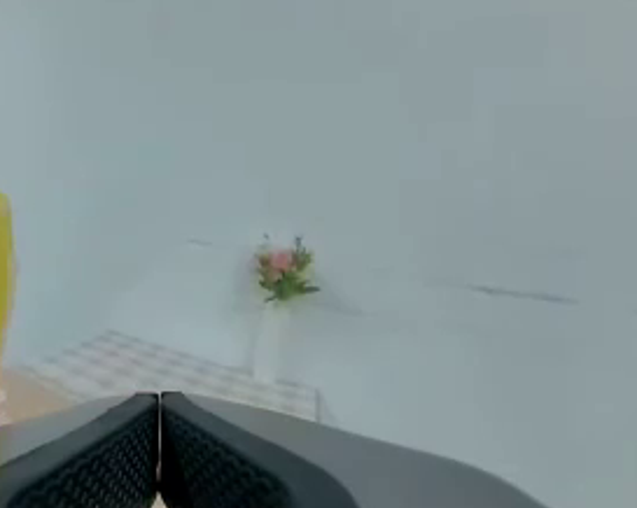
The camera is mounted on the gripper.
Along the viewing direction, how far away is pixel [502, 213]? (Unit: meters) ~0.92 meters
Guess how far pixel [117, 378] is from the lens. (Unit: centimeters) ~67 centimeters
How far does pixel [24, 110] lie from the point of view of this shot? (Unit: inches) ~35 inches
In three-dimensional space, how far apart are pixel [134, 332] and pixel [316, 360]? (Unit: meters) ~0.52 meters
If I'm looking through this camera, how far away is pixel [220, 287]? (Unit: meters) ~0.92 meters
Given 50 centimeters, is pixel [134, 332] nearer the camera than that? no
